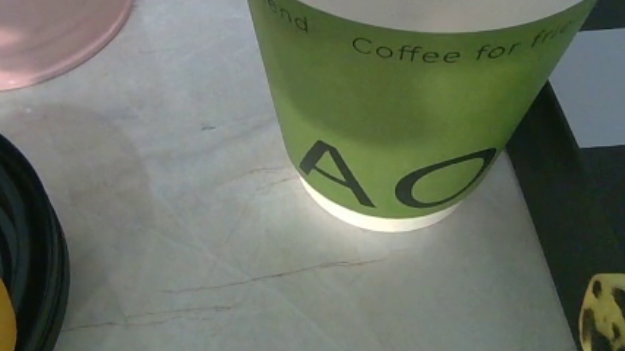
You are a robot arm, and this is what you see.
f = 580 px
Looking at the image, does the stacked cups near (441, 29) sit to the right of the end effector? Yes
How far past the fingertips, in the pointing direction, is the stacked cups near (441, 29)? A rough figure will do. Approximately 21 mm
